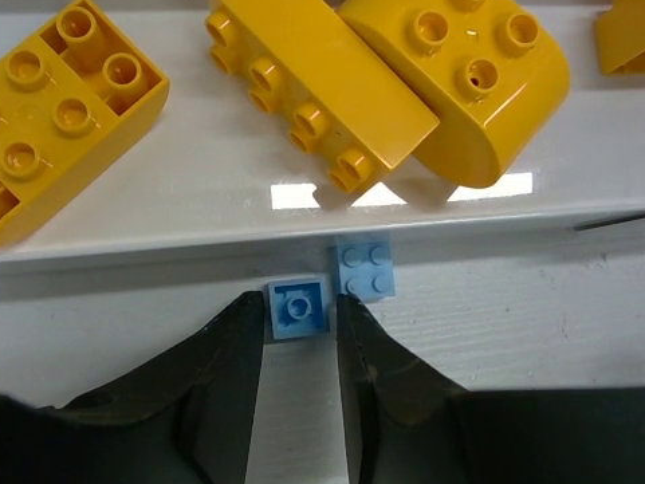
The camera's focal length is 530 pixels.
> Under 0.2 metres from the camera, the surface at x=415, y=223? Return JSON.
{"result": true}
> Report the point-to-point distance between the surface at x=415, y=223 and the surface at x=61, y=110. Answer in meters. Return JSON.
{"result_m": 0.091}
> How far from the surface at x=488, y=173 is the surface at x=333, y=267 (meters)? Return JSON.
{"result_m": 0.051}
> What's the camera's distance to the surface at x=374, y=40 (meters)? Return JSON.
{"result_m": 0.126}
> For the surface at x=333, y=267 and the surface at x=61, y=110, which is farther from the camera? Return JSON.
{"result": "surface at x=333, y=267"}
